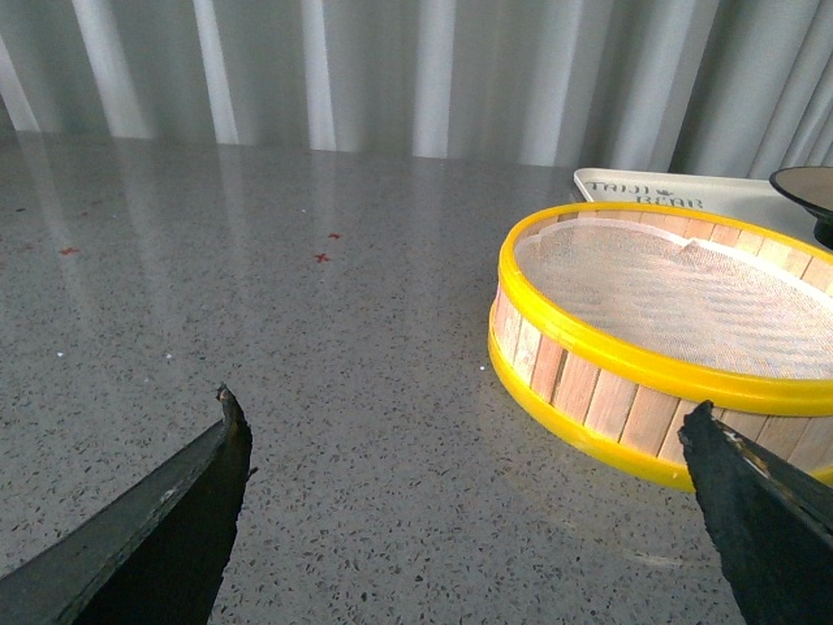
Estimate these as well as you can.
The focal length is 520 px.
The along-axis distance from the fingertips to the empty yellow-rimmed bamboo steamer at (664, 327) works out to nineteen centimetres.
With the gripper as reference, the empty yellow-rimmed bamboo steamer at (664, 327) sits to the right.
